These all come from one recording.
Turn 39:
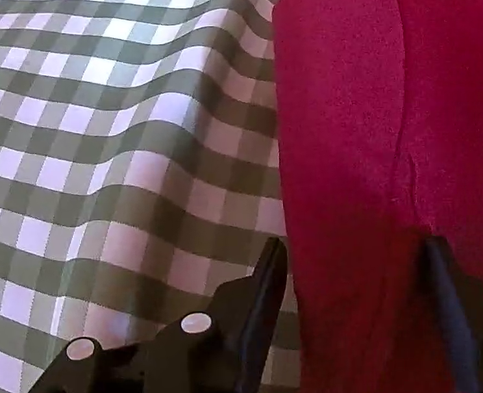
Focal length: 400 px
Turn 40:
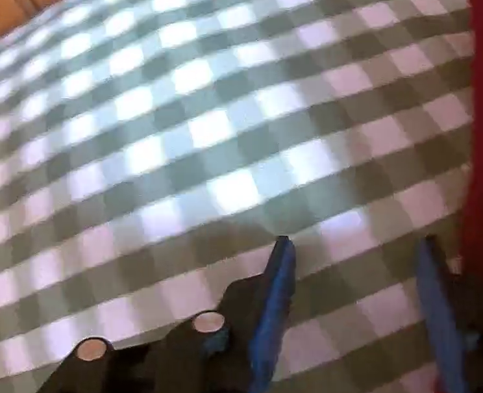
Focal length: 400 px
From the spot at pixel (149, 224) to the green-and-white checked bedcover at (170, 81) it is 6 cm.
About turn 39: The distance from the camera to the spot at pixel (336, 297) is 12 cm.
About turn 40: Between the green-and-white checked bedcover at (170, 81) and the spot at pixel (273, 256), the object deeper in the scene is the green-and-white checked bedcover at (170, 81).
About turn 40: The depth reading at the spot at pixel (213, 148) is 15 cm.
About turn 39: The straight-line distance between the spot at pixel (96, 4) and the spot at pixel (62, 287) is 16 cm.
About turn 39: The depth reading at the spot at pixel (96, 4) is 21 cm.
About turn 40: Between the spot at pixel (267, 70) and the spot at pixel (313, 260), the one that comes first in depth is the spot at pixel (313, 260).
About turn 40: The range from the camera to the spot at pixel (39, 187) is 16 cm.
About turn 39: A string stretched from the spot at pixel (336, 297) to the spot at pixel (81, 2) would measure 21 cm.
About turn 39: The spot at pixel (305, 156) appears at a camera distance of 13 cm.
